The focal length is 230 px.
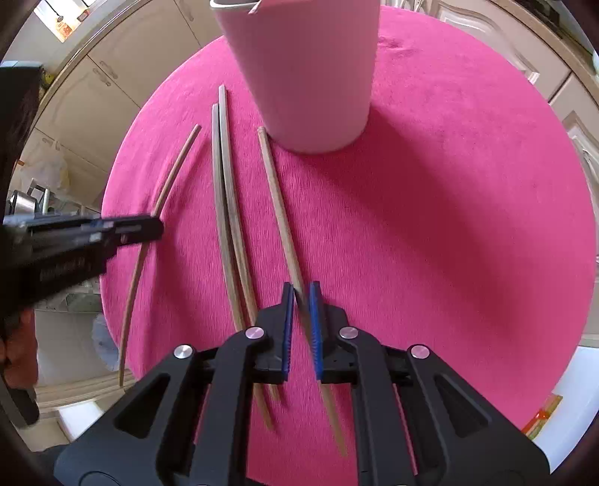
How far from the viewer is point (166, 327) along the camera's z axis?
133 mm

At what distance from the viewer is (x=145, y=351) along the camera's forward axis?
0.431 feet

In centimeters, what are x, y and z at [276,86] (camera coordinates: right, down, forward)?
(-1.2, -6.8, 9.4)

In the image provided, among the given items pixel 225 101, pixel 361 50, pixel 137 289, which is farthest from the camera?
pixel 225 101

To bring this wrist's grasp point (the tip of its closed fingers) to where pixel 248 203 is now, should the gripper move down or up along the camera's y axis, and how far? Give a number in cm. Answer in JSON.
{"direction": "up", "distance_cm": 5.3}

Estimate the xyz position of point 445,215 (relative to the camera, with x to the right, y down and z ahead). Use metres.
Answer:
(0.092, -0.009, 0.127)

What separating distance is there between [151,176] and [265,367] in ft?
0.59

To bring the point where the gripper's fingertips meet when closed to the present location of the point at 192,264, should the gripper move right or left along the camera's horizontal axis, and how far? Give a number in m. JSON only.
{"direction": "left", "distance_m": 0.074}

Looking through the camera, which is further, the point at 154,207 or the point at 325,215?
the point at 154,207

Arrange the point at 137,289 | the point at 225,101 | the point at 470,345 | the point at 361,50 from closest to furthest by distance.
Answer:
1. the point at 361,50
2. the point at 470,345
3. the point at 137,289
4. the point at 225,101

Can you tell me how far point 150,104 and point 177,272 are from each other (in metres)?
0.21

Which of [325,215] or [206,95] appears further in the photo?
[206,95]

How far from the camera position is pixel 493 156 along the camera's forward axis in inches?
5.12

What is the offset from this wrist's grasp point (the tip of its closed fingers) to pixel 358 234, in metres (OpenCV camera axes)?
(0.032, -0.034, 0.003)

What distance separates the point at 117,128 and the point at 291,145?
124.2 centimetres

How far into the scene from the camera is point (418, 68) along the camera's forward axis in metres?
0.16

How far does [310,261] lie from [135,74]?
117.5 centimetres

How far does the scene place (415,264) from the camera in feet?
0.41

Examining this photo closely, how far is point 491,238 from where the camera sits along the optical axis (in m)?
0.12

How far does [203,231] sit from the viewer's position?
0.15 metres

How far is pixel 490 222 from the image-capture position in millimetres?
121

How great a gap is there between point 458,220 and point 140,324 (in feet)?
0.79

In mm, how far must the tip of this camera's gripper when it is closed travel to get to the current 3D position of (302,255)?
22

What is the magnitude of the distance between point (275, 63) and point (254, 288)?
0.12 m

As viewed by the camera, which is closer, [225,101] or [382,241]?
[382,241]

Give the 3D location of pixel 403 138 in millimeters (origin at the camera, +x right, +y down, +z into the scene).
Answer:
(72, -65, 143)

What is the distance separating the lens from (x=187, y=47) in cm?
71.8
